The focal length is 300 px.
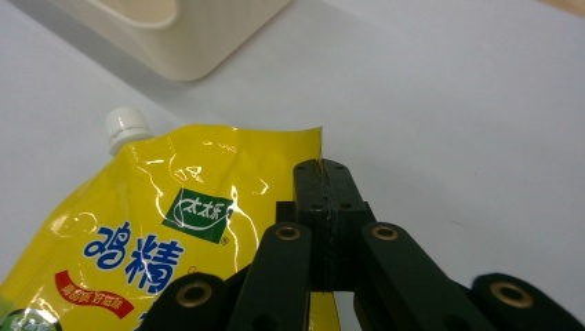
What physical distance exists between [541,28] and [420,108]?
0.420 feet

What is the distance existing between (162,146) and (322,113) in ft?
0.301

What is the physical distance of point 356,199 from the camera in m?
0.085

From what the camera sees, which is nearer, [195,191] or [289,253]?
[289,253]

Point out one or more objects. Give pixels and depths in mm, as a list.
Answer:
- yellow pouch [171, 207]: 131 mm

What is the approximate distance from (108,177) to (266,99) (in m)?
0.096

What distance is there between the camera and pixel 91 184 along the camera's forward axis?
0.147 meters

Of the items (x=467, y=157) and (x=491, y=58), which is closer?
(x=467, y=157)

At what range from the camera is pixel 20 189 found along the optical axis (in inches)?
6.16

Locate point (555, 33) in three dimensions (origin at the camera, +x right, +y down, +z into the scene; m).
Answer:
(0.191, -0.095, 0.216)

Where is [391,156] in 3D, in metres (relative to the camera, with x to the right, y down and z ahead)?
(0.056, -0.005, 0.169)

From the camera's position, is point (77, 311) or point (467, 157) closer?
point (77, 311)

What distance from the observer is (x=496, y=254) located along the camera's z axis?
14.6 centimetres

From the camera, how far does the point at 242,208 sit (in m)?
0.130

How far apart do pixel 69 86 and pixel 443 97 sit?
0.775 ft

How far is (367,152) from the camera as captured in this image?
170mm

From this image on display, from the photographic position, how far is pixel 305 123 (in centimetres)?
17.8

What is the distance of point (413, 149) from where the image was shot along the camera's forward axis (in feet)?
0.562
